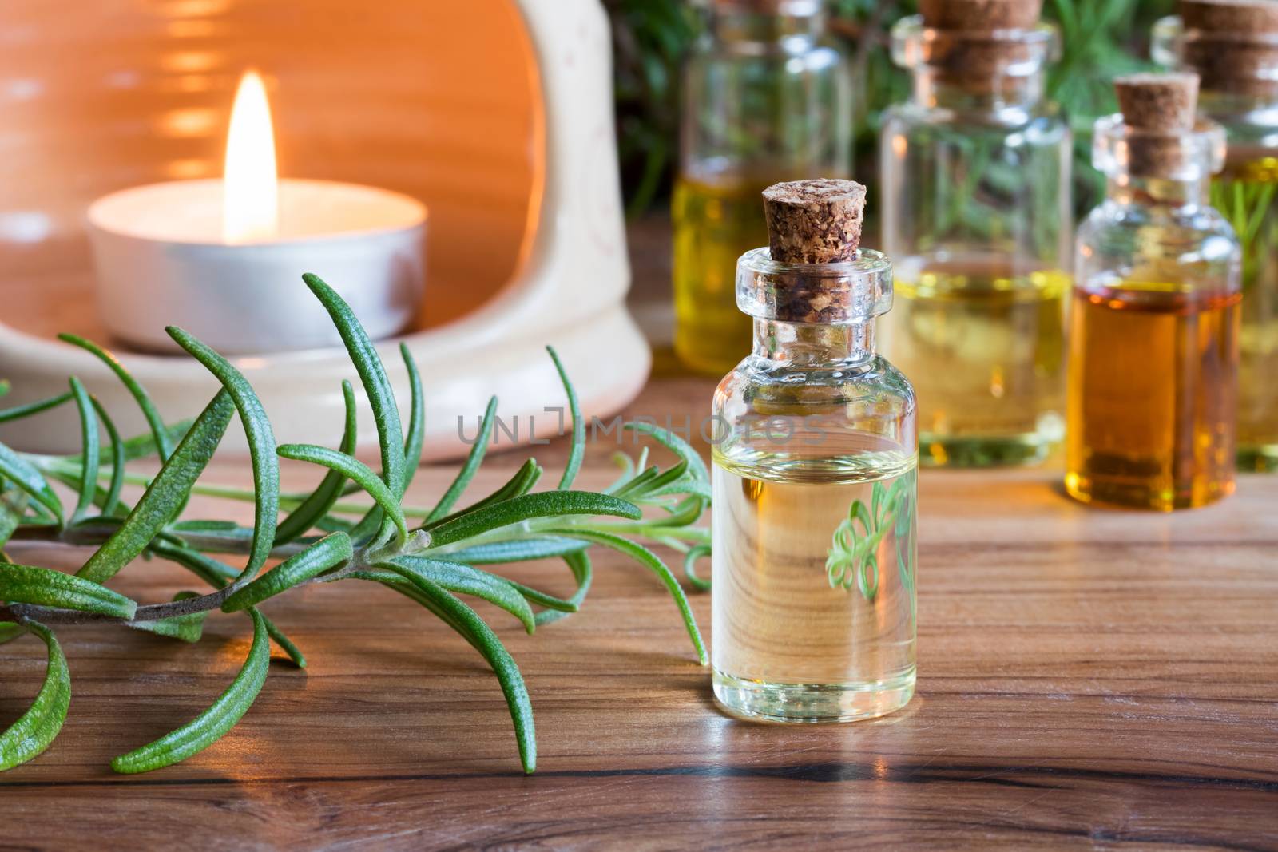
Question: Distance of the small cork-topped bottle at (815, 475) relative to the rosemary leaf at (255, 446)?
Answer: 59 millimeters

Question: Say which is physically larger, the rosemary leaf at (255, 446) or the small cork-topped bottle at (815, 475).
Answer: the small cork-topped bottle

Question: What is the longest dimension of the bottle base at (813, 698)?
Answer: 21 millimeters

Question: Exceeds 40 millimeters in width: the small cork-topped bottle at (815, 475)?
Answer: no

